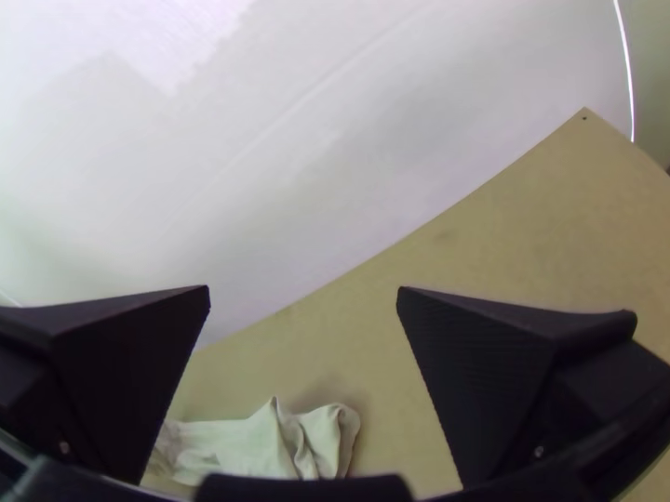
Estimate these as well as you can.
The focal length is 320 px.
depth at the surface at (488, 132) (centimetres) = 47.1
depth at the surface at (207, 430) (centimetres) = 51.6
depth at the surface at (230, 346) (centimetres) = 61.3
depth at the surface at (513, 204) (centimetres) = 38.0
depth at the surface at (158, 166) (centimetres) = 45.3
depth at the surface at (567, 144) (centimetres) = 34.8
